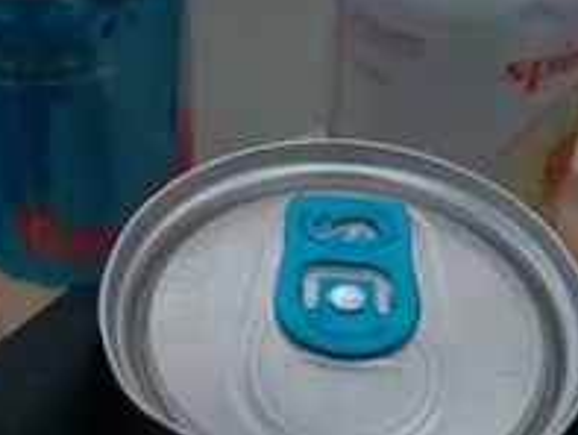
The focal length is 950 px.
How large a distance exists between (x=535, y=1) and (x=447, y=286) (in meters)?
0.113

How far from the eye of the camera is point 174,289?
0.318 ft

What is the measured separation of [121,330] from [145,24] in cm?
8.2

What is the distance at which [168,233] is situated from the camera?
103 mm

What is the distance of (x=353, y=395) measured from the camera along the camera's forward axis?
3.46 inches

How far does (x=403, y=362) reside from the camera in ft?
0.298

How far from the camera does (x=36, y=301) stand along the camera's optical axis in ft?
0.644

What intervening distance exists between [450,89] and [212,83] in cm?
193.8

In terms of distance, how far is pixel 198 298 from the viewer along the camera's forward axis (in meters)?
0.096

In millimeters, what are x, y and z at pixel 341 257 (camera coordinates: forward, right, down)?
(99, 5, 4)

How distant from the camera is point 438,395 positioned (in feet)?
0.290

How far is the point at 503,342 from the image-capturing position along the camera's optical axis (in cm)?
9.4

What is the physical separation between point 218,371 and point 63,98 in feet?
0.279

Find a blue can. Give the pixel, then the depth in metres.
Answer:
[335,433], 0.085 metres

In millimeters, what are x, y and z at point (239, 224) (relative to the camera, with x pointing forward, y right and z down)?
(103, -6, 1)
